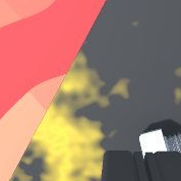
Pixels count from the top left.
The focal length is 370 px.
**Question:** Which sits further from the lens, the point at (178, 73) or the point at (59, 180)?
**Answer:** The point at (59, 180).

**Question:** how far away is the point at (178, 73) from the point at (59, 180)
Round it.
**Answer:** 9 cm.

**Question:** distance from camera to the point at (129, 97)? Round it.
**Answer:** 18 cm.

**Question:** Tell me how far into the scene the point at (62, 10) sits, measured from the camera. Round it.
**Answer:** 16 cm.

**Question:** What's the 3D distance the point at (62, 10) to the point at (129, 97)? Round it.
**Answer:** 5 cm.

